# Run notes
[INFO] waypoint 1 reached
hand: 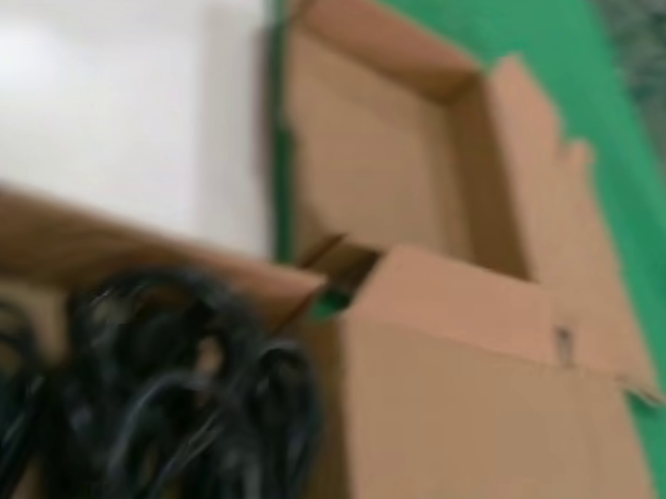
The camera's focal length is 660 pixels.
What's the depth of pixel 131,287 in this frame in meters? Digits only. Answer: 0.287
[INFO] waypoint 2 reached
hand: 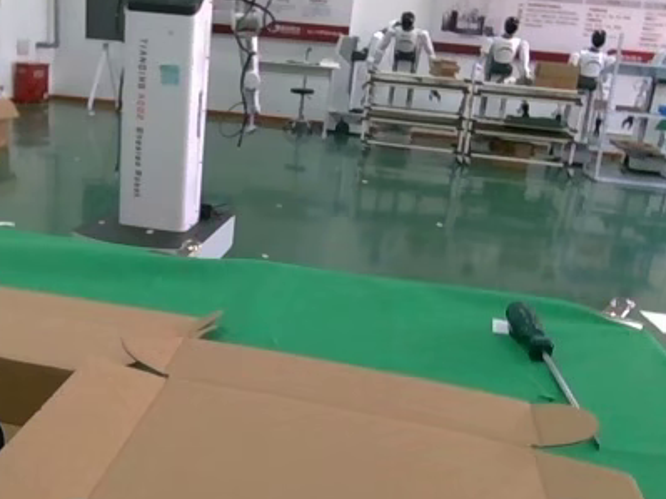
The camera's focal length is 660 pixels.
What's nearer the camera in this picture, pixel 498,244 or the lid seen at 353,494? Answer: lid seen at 353,494
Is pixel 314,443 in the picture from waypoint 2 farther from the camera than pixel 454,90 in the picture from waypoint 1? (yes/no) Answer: No
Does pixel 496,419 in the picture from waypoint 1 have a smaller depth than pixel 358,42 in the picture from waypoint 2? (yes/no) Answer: Yes
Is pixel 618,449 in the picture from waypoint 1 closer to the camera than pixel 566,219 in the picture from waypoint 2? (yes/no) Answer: Yes
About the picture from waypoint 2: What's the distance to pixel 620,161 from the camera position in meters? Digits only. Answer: 6.080
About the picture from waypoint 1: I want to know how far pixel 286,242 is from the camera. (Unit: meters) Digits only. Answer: 0.412
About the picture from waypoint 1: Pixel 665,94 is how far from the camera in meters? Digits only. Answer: 3.710
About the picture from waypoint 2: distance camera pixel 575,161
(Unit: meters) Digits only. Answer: 6.101
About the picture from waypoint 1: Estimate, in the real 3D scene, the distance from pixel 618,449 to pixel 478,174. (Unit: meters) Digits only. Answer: 0.238
